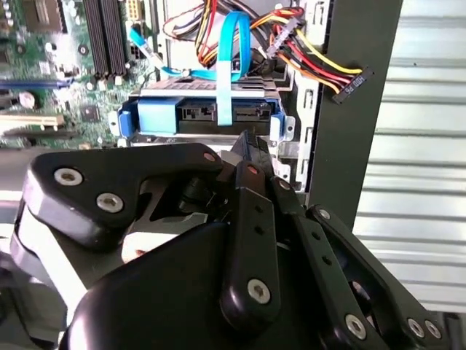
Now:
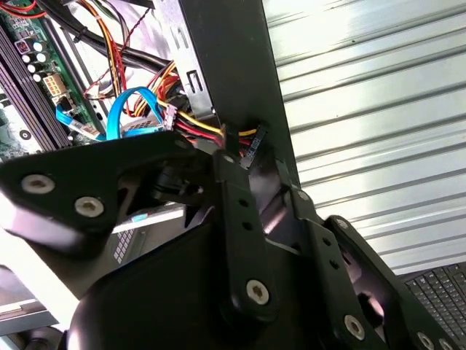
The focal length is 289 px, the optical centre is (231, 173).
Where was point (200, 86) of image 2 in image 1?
[321, 20]
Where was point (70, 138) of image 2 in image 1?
[128, 66]
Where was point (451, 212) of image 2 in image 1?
[448, 257]
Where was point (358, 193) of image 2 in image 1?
[370, 211]
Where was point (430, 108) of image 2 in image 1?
[462, 149]
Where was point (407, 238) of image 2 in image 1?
[399, 271]
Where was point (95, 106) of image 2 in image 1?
[160, 46]
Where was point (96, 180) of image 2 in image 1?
on the gripper
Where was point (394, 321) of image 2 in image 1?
on the gripper
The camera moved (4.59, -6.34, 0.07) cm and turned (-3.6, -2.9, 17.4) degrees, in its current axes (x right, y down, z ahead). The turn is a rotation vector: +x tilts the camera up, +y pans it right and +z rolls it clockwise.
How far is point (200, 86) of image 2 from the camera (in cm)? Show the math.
Same point in image 1: (321, 20)
Lens distortion: small
Without the rotation = (321, 20) rotated by (3.6, 2.9, -17.4) degrees = (285, -30)
Disparity in y = -30 − 86 = -116 px
Pixels from centre = -30 − 173 = -203 px
Depth = (focal length × move down − pixels from centre × move ahead) ÷ disparity = (289 × (-6.34) − (-203) × 0.07) ÷ (-116) = (-1832.26 − (-14.21)) ÷ (-116) = -1818.05 ÷ (-116) = 15.7 cm
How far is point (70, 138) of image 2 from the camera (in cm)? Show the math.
Same point in image 1: (128, 66)
Lens distortion: small
Without the rotation = (128, 66) rotated by (3.6, 2.9, -17.4) degrees = (112, 81)
Disparity in y = 81 − 138 = -57 px
Pixels from centre = 81 − 173 = -92 px
Depth = (focal length × move down − pixels from centre × move ahead) ÷ disparity = (289 × (-6.34) − (-92) × 0.07) ÷ (-57) = (-1832.26 − (-6.44)) ÷ (-57) = -1825.82 ÷ (-57) = 32.0 cm
